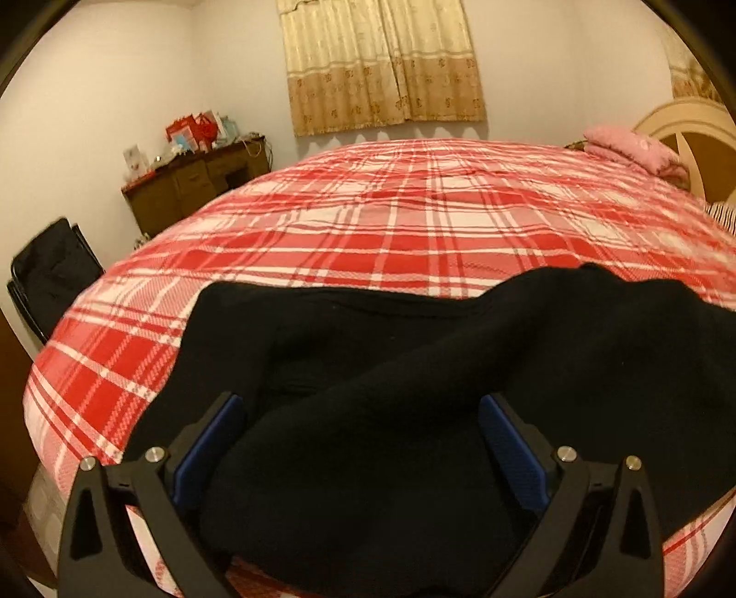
[INFO] the spot at (351,508) camera range: 7.6 cm
[INFO] camera depth of the spot at (533,129): 157.5 cm
[INFO] sensor-to-spot at (250,399) distance: 10.8 cm
